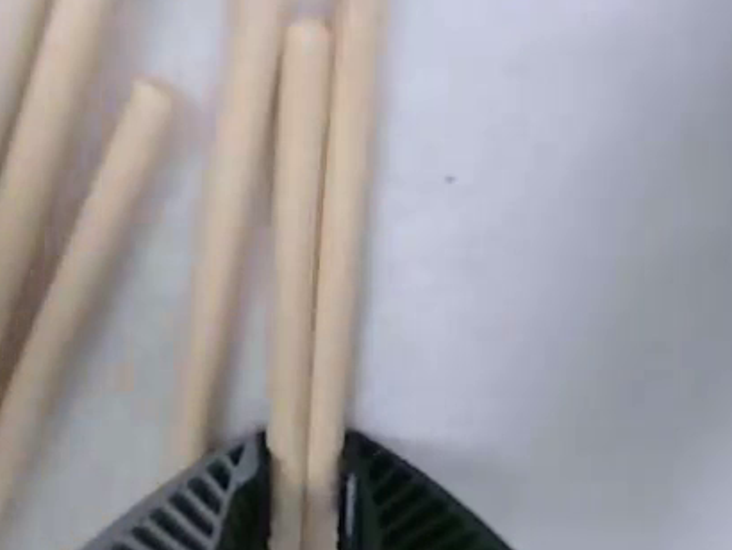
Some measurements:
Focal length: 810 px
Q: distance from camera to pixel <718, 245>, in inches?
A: 4.9 in or so.
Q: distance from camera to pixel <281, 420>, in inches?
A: 5.0 in or so.
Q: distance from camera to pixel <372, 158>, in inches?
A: 4.4 in or so.
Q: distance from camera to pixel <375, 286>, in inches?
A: 4.7 in or so.
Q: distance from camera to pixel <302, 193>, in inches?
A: 4.5 in or so.
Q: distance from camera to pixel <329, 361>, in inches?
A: 4.9 in or so.
